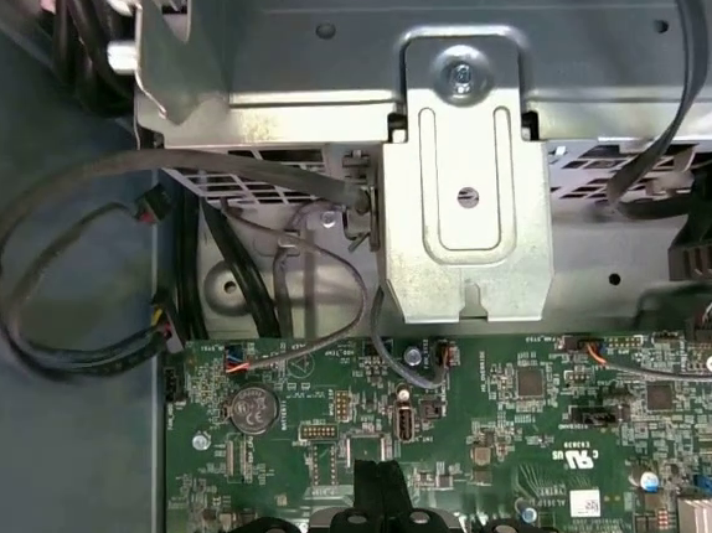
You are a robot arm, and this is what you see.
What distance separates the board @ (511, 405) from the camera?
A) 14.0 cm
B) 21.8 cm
B
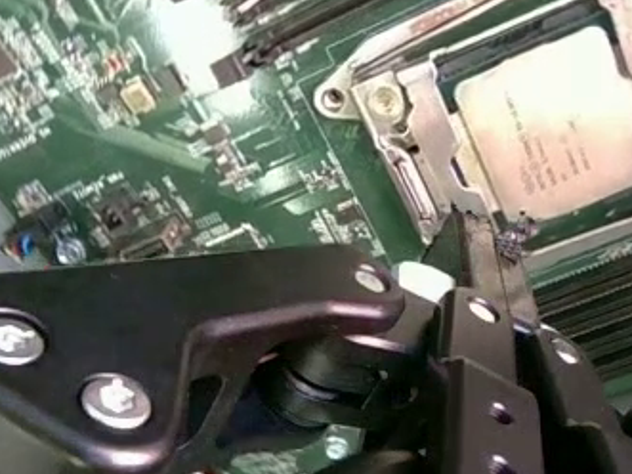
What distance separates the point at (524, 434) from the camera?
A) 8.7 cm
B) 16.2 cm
A
